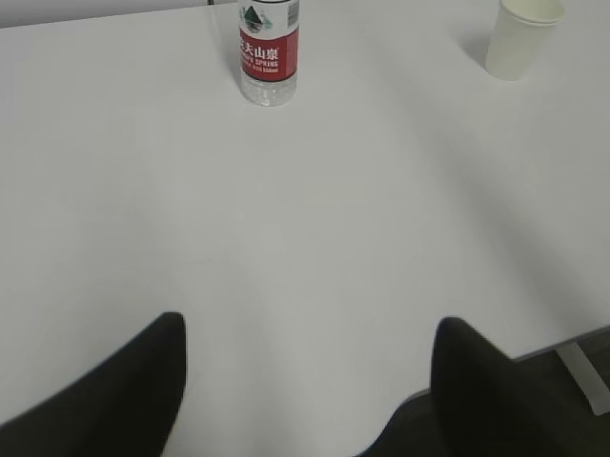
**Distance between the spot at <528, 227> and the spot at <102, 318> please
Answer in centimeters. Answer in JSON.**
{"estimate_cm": 32.7}

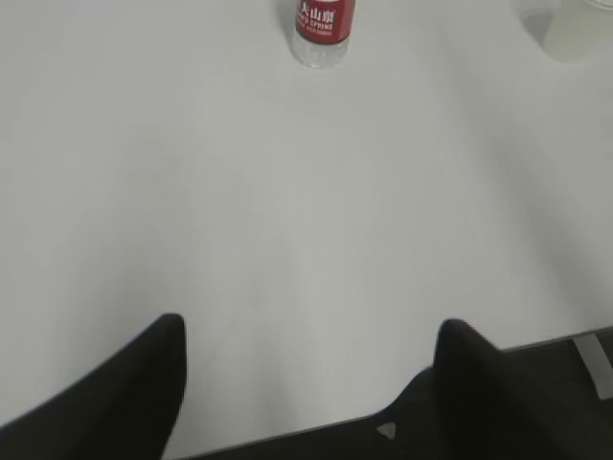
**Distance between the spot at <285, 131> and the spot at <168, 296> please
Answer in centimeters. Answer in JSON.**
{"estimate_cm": 18.6}

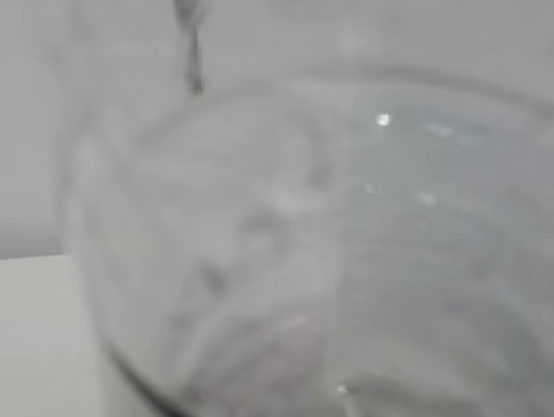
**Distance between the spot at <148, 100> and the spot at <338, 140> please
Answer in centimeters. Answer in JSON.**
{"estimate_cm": 7.5}

